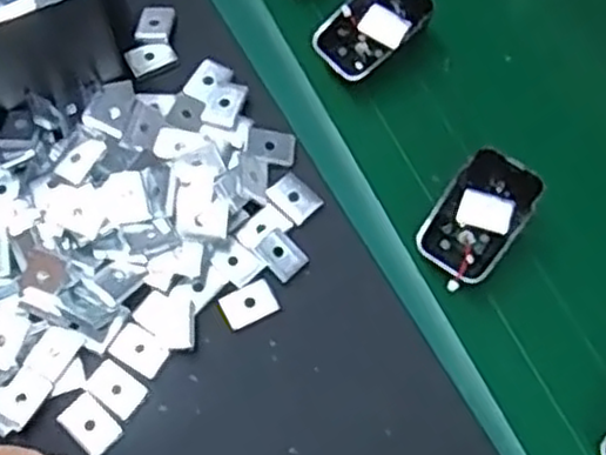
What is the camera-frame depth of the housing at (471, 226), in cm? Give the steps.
Opposite edges: (517, 161), (441, 272)
Real size across the line of sight ≈ 7.3 cm
Apparent size = sqrt((517 - 441)^2 + (272 - 161)^2) = 135 px
Focal length ≈ 820 px
Depth = focal length * real size / apparent size = 820 * 7.3 / 135 = 44.3 cm
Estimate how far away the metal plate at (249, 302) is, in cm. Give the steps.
Opposite edges: (224, 317), (273, 292)
Real size across the line of sight ≈ 2.9 cm
Apparent size = sqrt((273 - 224)^2 + (317 - 292)^2) = 55 px
Depth = focal length * real size / apparent size = 820 * 2.9 / 55 = 43.2 cm
